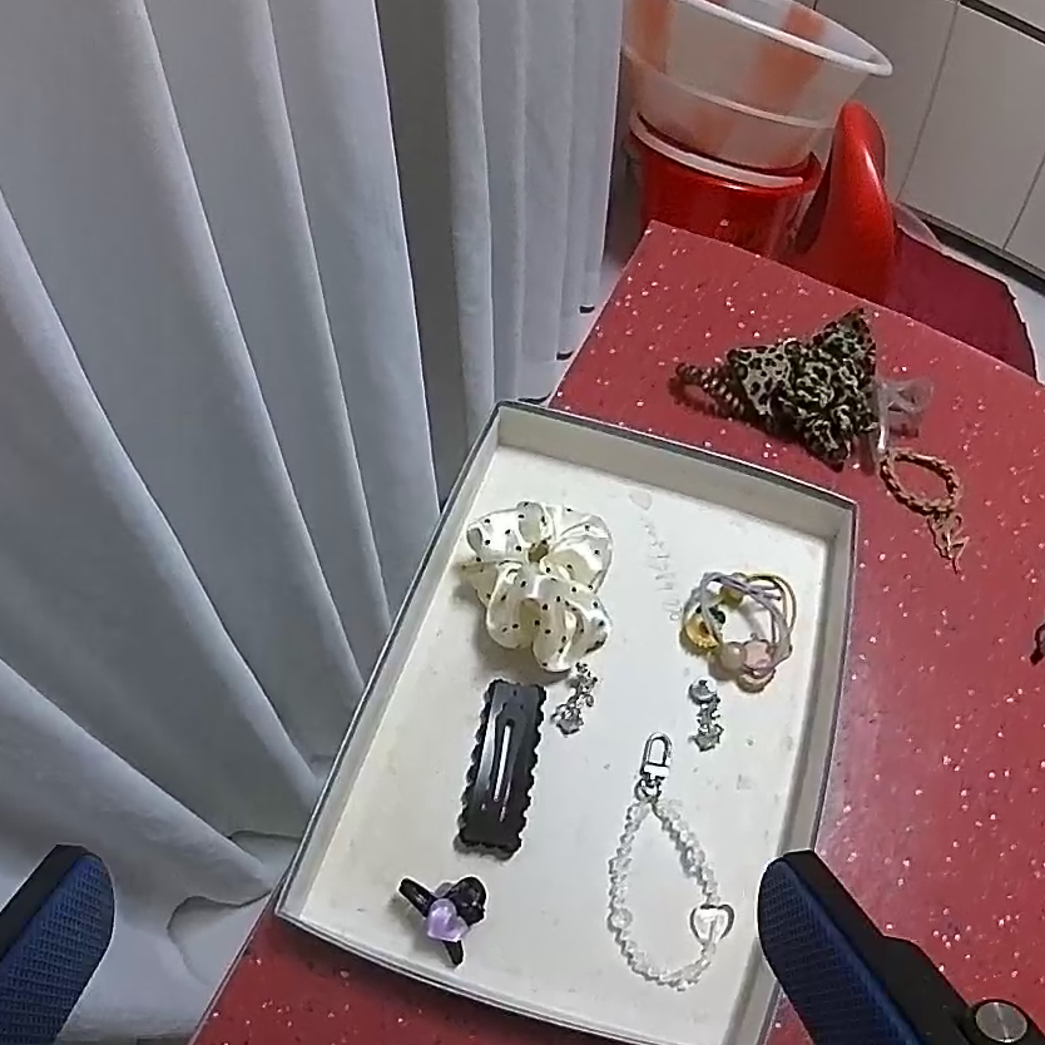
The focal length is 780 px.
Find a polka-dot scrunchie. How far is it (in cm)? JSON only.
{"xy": [536, 583], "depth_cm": 32.9}
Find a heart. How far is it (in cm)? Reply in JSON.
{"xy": [713, 921], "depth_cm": 31.2}
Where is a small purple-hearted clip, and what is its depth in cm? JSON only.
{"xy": [445, 909], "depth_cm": 30.4}
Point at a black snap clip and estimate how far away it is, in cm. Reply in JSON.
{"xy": [501, 783], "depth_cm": 34.6}
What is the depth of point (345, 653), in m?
0.69
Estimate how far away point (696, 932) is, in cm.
31.2
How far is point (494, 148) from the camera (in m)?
0.62
